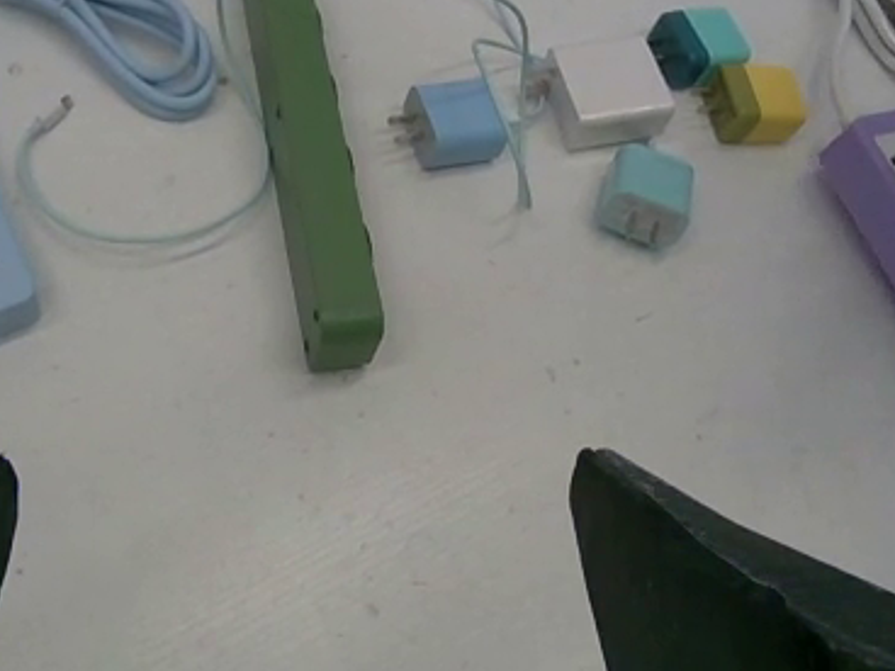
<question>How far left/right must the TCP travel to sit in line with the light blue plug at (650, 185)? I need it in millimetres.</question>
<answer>164 millimetres to the right</answer>
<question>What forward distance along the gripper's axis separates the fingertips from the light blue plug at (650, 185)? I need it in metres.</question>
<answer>0.286 metres</answer>
